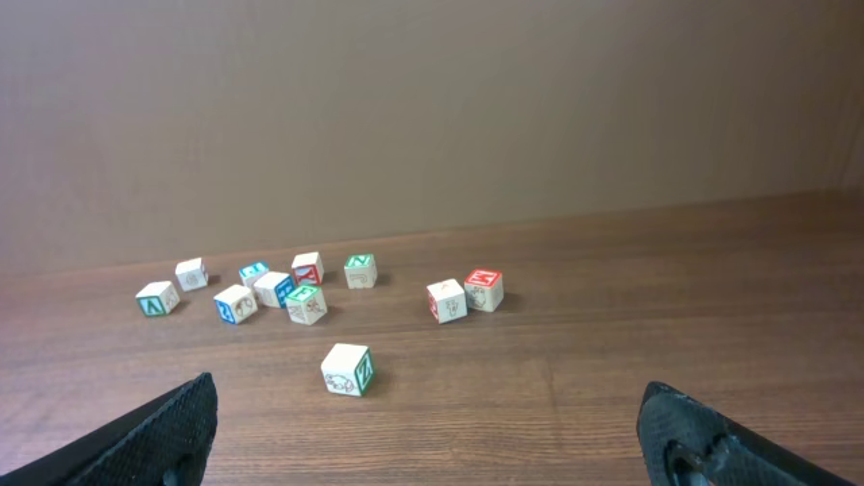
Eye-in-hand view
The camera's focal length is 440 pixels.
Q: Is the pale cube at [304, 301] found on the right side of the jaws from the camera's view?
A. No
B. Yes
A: A
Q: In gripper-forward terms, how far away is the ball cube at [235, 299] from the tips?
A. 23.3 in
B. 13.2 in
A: B
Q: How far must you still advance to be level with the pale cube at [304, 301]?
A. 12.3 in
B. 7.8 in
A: A
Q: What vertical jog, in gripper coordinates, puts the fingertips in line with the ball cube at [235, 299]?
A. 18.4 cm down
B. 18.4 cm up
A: A
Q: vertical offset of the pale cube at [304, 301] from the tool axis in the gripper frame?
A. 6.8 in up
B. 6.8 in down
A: B
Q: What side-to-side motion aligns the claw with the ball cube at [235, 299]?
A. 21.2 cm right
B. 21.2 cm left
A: B
